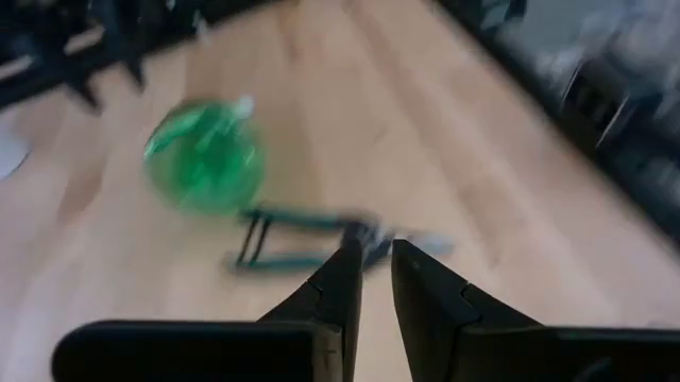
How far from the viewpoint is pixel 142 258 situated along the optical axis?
299mm

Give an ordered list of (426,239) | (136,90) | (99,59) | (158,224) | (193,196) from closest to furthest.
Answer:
(426,239) < (193,196) < (158,224) < (136,90) < (99,59)

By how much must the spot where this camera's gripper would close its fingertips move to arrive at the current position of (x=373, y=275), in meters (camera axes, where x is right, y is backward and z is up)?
(0.011, -0.130, -0.037)

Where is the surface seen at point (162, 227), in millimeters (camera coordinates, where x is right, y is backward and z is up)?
(-167, -315, -31)

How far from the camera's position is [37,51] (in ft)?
0.749

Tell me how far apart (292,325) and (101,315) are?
1.044 feet

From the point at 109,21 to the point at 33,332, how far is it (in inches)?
10.14

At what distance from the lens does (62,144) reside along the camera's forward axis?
44.3cm

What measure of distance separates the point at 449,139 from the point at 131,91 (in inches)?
17.42

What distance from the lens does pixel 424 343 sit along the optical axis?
0.075 meters

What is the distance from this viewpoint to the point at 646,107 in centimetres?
21.4

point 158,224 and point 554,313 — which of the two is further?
point 158,224

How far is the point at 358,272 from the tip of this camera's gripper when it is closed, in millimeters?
28

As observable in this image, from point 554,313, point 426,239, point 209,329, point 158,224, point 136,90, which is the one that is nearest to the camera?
point 209,329

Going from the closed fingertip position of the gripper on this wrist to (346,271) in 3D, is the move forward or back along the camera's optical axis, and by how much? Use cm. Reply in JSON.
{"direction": "back", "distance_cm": 2.9}

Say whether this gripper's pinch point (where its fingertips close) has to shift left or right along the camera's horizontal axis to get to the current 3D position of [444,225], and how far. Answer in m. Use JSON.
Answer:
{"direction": "right", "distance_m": 0.063}

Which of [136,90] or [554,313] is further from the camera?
[136,90]

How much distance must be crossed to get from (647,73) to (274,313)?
0.898 feet

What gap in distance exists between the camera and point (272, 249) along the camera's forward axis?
27.2cm

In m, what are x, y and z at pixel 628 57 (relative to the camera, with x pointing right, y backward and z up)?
(0.190, -0.227, 0.091)

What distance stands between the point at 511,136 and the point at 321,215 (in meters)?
0.167

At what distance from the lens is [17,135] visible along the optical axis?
0.488 metres

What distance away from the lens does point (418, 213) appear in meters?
0.259

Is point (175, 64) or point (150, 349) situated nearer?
point (150, 349)

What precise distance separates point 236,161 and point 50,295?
8.43 inches

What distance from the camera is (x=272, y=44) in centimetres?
45.5

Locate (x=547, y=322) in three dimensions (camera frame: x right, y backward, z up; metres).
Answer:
(0.119, -0.198, -0.074)
